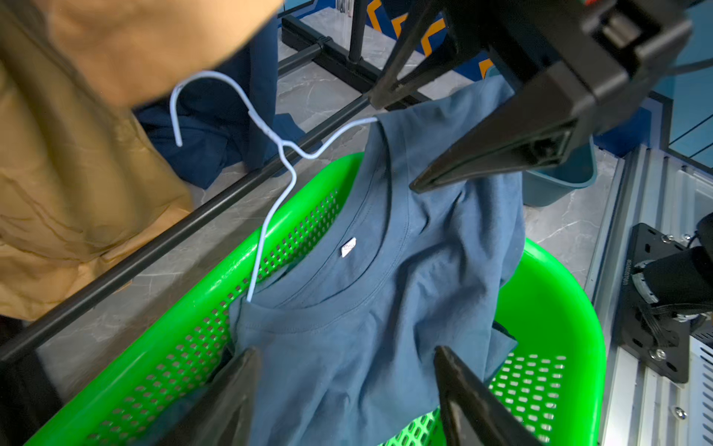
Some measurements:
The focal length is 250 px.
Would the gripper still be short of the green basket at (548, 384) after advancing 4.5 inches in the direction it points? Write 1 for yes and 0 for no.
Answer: 0
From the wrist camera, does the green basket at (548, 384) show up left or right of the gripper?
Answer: Right
